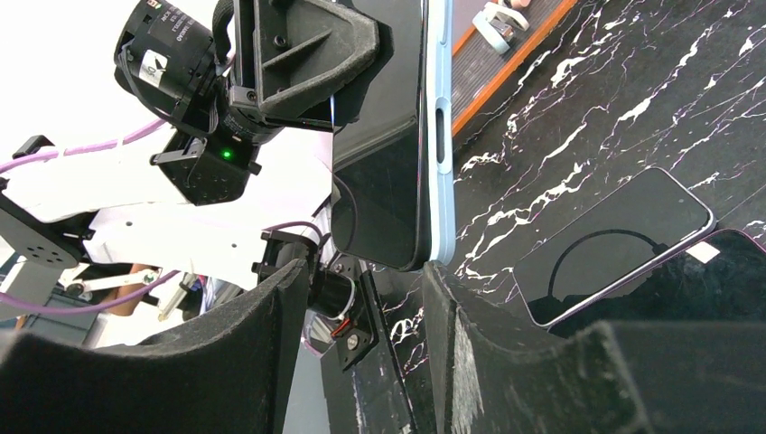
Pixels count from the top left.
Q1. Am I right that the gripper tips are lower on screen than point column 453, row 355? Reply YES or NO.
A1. NO.

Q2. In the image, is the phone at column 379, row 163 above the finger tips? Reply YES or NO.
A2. YES.

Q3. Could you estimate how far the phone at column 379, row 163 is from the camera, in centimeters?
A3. 16.2 cm.

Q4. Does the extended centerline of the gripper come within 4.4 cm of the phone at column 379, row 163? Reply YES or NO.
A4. YES.

